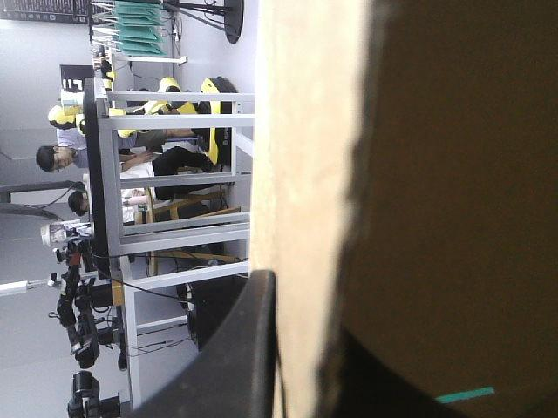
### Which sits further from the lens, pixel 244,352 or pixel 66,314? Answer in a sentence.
For pixel 66,314 versus pixel 244,352, the deeper object is pixel 66,314.

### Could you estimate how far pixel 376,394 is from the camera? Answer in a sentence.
The range from the camera to pixel 376,394 is 0.06 meters.

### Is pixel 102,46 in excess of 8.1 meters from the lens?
No.

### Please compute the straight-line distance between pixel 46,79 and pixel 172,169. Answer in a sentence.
Measured point to point, pixel 46,79 and pixel 172,169 are 2.57 meters apart.

